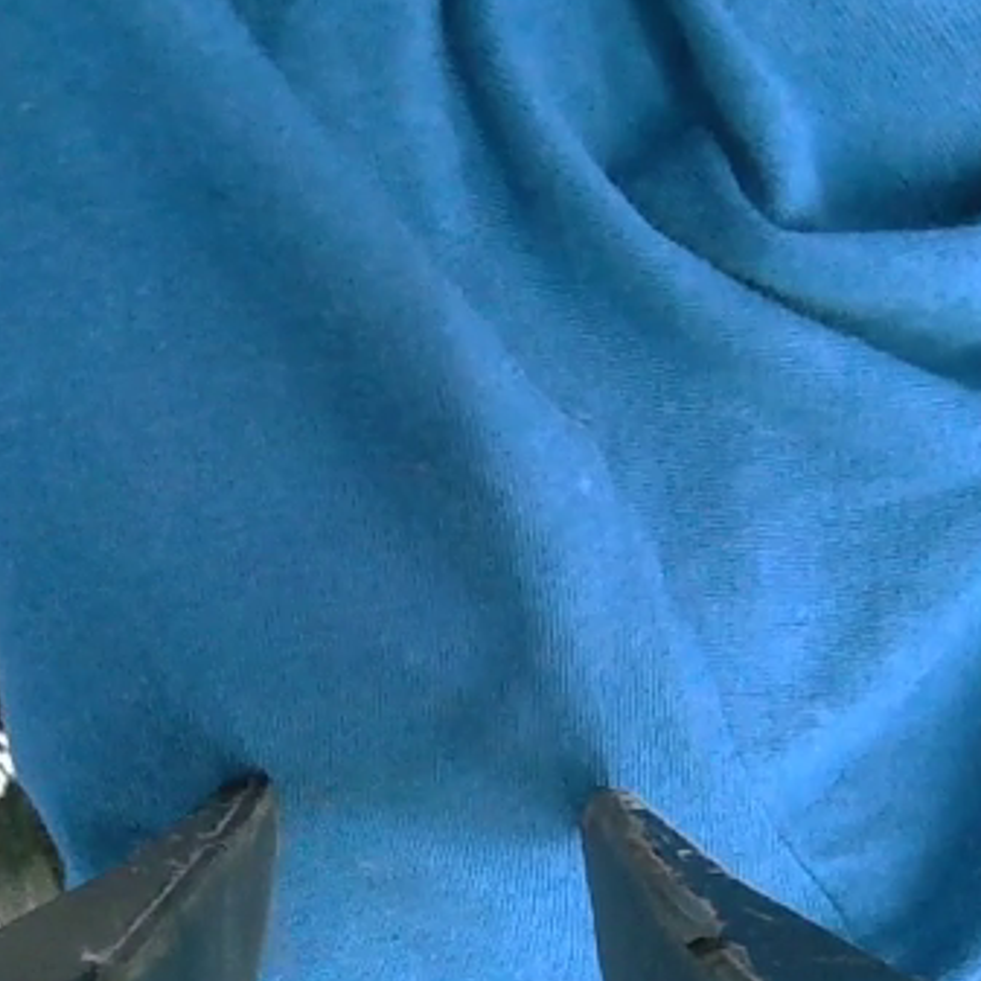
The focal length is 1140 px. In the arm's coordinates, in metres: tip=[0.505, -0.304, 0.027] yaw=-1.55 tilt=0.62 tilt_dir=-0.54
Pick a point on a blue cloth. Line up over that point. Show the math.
Blue cloth: pixel (764, 391)
Going straight down, the gripper lands at: (419, 802)
Offset right in the picture: about 0.047 m
Offset up in the picture: about 0.052 m
Picture right, in the arm's axes = (cos(yaw), sin(yaw)) = (cos(-1.55), sin(-1.55)) = (0.021, -1.000)
Picture up, in the arm's axes = (-sin(yaw), cos(yaw)) = (1.000, 0.021)
Move = offset right * picture right + offset up * picture up = 0.047 * (0.021, -1.000) + 0.052 * (1.000, 0.021) = (0.053, -0.046) m
Goal = tip + move = (0.505, -0.304) + (0.053, -0.046) = (0.558, -0.350) m
Length of the move = sqrt(0.053^2 + (-0.046)^2) = 0.070 m
Lined up before the move (within 0.02 m)? 0.070 >= 0.02, so no
